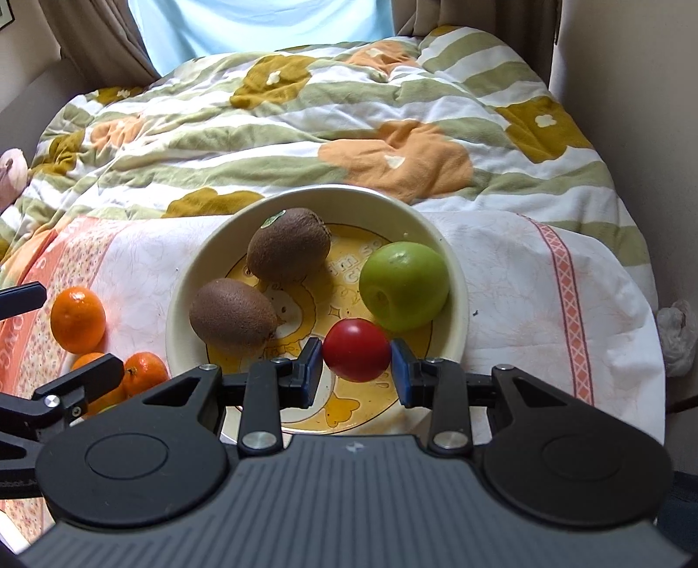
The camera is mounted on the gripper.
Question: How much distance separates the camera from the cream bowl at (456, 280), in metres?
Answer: 0.193

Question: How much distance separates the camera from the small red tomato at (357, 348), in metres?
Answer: 0.131

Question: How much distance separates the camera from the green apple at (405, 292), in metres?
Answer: 0.178

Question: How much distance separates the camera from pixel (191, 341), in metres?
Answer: 0.205

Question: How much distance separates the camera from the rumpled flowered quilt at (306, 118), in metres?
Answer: 0.671

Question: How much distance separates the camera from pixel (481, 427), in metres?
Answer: 0.160

